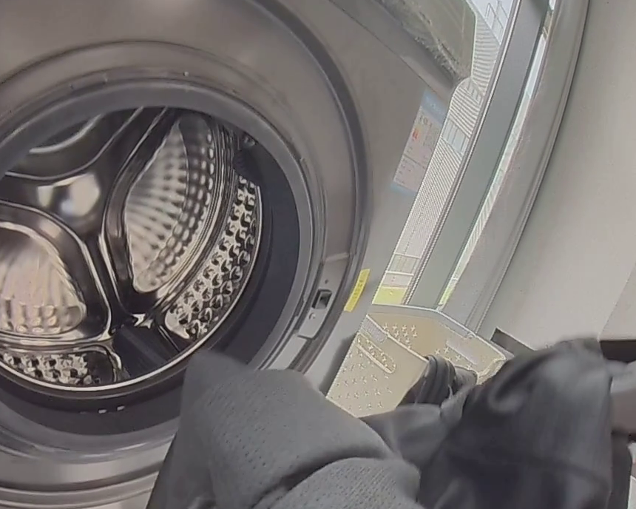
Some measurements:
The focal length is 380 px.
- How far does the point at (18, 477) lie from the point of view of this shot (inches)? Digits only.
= 8.7
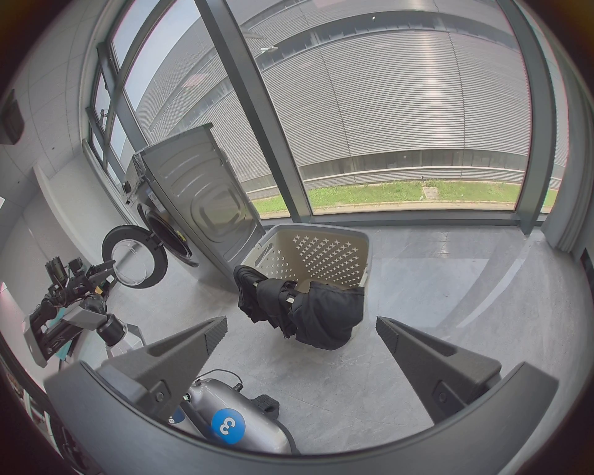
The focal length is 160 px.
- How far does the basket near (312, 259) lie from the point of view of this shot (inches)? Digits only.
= 26.0
